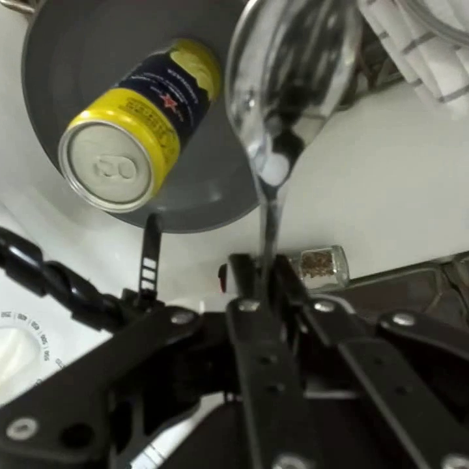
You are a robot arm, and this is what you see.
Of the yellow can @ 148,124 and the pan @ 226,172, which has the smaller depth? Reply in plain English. Of the yellow can @ 148,124 and the pan @ 226,172, the one in front from the camera's view is the yellow can.
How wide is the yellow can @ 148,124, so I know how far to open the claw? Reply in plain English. Measured across, the yellow can @ 148,124 comes to 5.5 cm.
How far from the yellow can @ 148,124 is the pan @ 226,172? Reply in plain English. The pan @ 226,172 and the yellow can @ 148,124 sit about 14.6 cm from each other.
